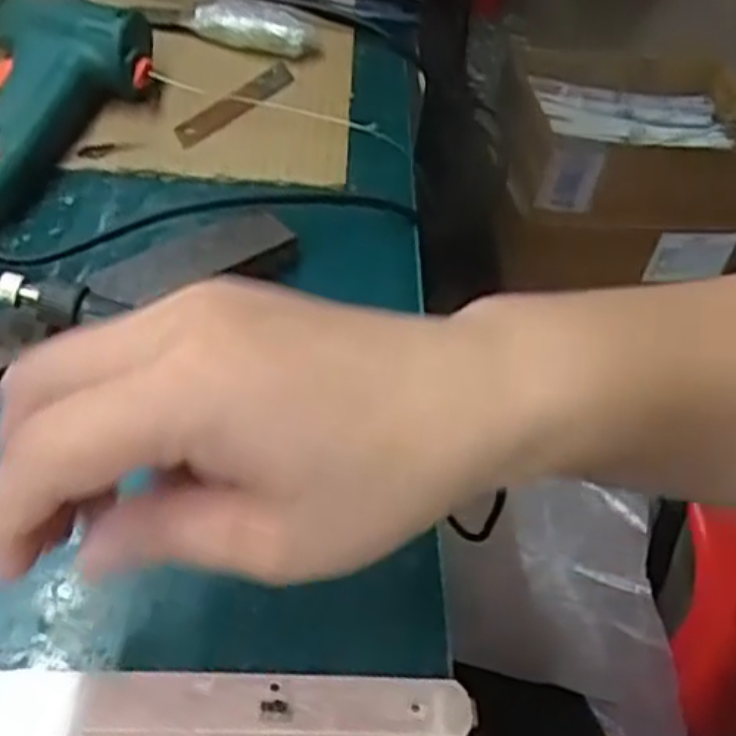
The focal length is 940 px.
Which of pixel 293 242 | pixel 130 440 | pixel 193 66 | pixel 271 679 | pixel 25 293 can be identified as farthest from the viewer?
pixel 193 66

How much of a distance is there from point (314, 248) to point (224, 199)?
5.1 centimetres

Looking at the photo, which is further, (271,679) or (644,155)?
(644,155)

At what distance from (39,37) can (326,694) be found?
36.9cm

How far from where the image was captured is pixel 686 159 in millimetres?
1271

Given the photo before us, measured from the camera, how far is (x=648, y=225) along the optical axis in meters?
1.405

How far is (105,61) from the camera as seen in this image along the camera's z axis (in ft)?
1.529

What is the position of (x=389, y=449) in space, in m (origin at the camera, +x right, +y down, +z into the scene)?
(0.005, 0.019, 0.218)

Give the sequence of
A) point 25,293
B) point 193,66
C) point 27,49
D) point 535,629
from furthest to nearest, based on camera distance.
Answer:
point 535,629, point 193,66, point 27,49, point 25,293

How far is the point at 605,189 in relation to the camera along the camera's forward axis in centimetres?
132.7

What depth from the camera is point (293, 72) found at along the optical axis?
53.4cm

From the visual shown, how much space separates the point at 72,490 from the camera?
0.213 metres

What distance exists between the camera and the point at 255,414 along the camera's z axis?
0.684 feet

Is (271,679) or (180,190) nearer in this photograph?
(271,679)

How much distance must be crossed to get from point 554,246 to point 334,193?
1025 mm

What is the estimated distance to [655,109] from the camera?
4.724 feet

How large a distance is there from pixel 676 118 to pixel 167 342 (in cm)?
138.7

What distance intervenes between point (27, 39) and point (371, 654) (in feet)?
1.191

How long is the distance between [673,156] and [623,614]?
791 mm

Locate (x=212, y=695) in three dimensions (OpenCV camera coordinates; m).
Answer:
(-0.046, 0.098, 0.280)

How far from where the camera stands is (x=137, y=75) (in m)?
0.484

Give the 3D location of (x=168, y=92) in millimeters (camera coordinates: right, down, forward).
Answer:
(-108, -149, 499)

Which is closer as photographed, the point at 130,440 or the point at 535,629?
the point at 130,440
